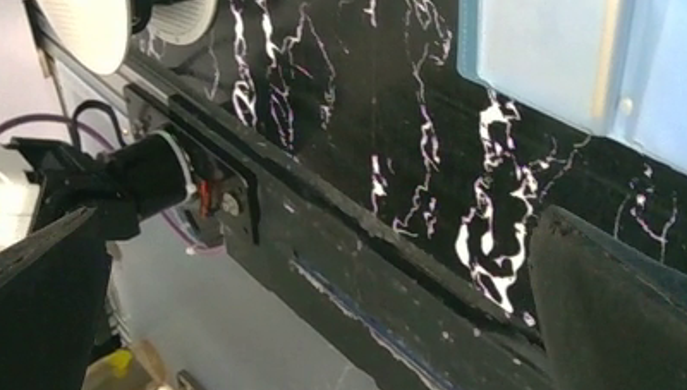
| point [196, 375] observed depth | 0.914 meters. |
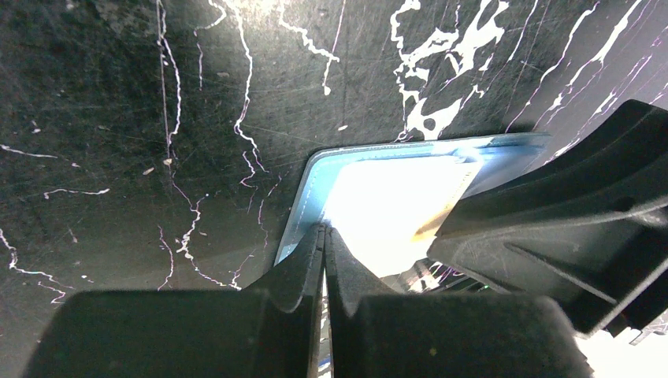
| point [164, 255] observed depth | 0.117 meters. |
